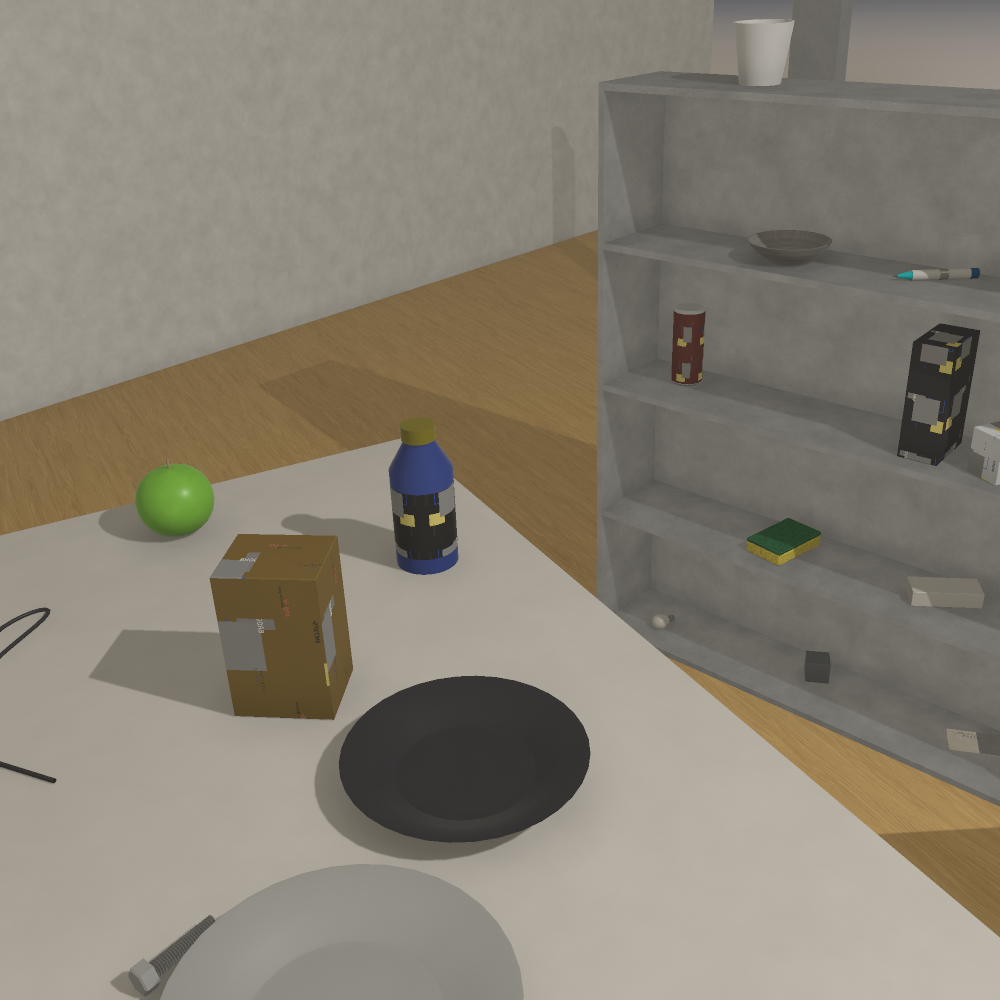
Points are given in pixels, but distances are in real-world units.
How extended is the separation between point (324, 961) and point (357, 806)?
10.4 centimetres

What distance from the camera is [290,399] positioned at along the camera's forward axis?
3.296 meters

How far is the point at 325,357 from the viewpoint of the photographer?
361.9 centimetres

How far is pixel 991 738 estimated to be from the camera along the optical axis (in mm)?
1803

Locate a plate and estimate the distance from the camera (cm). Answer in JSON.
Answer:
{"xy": [464, 759], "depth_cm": 74.6}

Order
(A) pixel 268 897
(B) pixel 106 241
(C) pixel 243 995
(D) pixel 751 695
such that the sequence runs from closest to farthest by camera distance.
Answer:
(C) pixel 243 995
(A) pixel 268 897
(D) pixel 751 695
(B) pixel 106 241

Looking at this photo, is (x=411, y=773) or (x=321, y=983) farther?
(x=411, y=773)

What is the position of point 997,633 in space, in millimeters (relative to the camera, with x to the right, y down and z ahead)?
(742, 199, 1640)

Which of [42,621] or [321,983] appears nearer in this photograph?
[321,983]

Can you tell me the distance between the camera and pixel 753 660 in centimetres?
202.0

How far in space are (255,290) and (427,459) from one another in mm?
3004

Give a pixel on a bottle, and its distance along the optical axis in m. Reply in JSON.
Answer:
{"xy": [423, 501], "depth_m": 0.939}

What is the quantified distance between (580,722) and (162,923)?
290mm

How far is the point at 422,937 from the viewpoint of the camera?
609 millimetres

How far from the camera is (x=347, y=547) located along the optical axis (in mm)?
1022

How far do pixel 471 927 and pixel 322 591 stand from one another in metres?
0.255

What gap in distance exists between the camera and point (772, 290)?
1814 mm

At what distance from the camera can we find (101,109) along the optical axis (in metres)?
3.183

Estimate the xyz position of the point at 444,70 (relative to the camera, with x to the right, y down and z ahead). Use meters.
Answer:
(-0.207, -1.599, 4.094)
